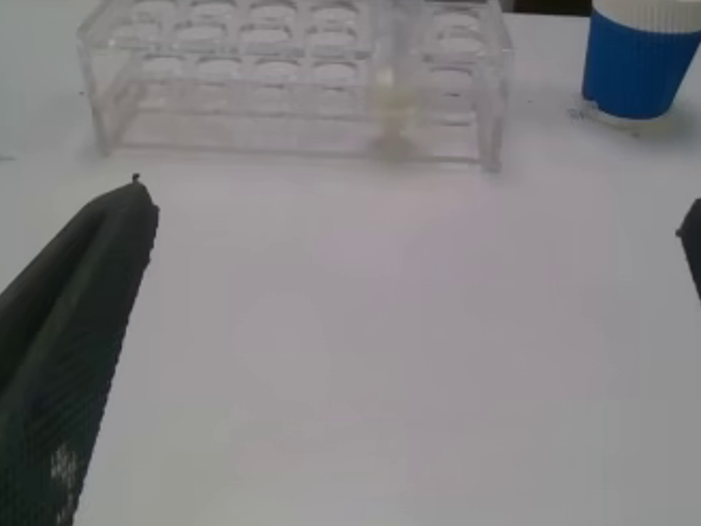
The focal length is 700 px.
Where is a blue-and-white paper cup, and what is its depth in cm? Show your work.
Position in the image: (652, 16)
Endpoints: (590, 32), (696, 43)
Size in pixels = √((696 - 590)² + (43 - 32)²) = 107 px
True size ≈ 6.2 cm
Depth = focal length × true size / size in pixels = 700 × 6.2 / 107 = 40.6 cm
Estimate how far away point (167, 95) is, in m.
0.413
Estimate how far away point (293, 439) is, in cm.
26.9
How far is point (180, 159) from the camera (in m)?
0.412
